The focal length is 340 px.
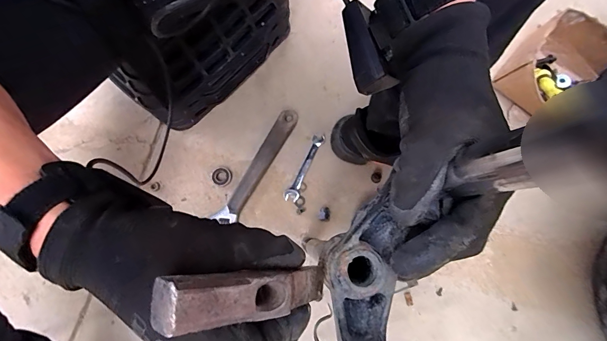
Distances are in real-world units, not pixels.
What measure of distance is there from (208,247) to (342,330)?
10.0 centimetres

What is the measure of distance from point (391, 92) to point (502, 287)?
1.274 feet

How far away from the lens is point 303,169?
0.608m

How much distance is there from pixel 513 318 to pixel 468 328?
0.074 m

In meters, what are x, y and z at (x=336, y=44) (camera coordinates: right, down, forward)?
(0.064, -0.245, 0.658)

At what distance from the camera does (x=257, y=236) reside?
0.691 ft

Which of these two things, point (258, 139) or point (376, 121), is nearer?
point (376, 121)

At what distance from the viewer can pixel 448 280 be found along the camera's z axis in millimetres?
562

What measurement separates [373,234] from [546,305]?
1.608 ft

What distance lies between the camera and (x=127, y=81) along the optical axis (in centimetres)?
50.0

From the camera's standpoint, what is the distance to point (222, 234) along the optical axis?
198mm

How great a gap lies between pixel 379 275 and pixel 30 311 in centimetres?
61.8

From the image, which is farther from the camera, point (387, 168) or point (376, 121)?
point (387, 168)

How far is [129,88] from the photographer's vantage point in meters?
0.514

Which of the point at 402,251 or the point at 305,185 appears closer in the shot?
the point at 402,251

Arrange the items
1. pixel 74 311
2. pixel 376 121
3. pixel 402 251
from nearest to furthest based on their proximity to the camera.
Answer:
pixel 402 251, pixel 376 121, pixel 74 311

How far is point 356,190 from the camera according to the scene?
59.8cm

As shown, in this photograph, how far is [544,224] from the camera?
1.914ft

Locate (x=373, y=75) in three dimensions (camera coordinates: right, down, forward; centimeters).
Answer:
(5.4, -7.3, 26.3)

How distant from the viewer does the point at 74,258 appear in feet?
0.579

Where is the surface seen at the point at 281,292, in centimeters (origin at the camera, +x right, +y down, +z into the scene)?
(-1.3, 7.0, 19.5)

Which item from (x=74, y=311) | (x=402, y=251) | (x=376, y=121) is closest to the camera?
(x=402, y=251)

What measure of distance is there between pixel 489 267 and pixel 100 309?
0.647 metres
